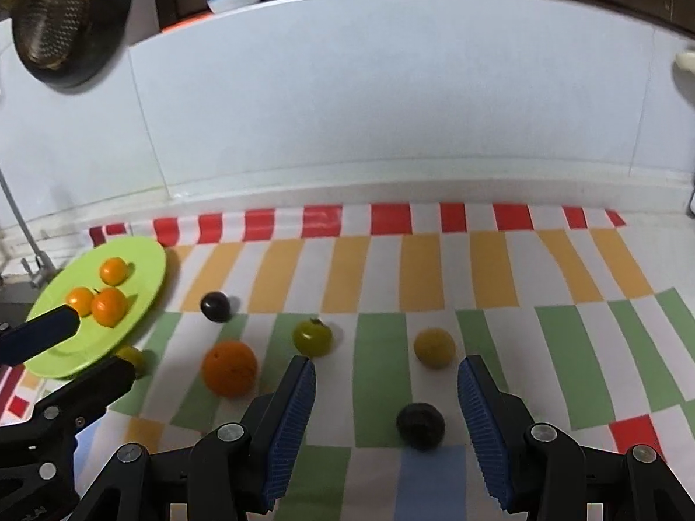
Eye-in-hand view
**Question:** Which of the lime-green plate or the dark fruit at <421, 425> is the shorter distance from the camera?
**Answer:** The dark fruit.

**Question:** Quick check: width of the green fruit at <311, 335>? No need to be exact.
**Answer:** 1 in.

